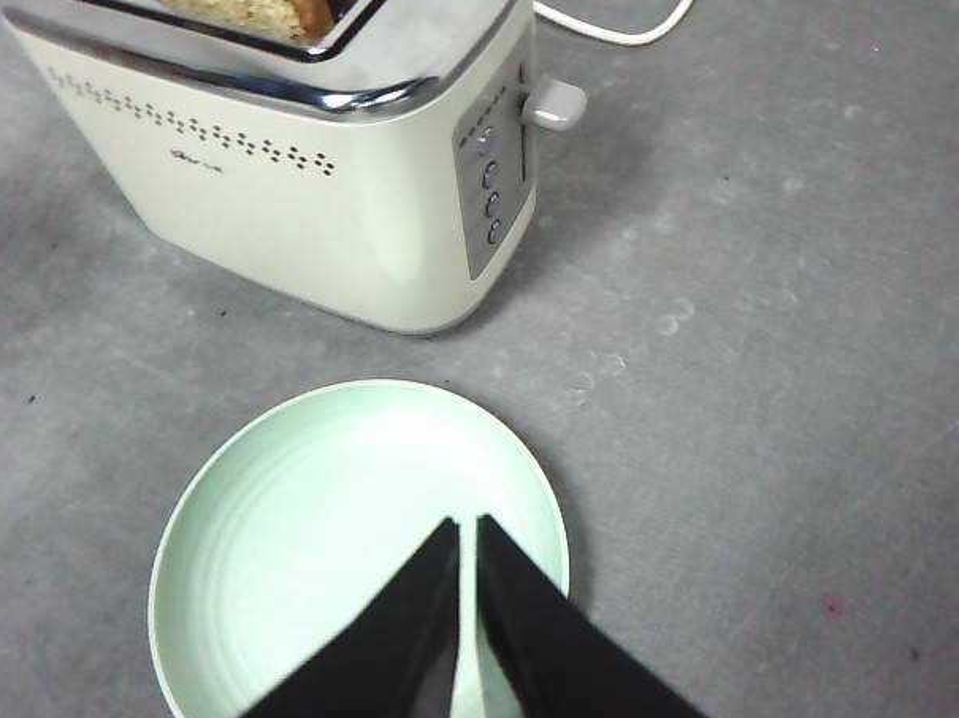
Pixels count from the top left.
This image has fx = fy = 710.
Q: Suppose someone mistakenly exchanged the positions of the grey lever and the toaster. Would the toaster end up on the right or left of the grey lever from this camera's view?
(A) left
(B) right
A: B
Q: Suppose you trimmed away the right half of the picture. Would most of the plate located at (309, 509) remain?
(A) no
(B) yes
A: B
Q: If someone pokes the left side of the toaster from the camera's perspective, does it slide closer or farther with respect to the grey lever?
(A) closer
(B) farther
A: A
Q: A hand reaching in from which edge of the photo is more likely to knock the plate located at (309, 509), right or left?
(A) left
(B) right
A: A
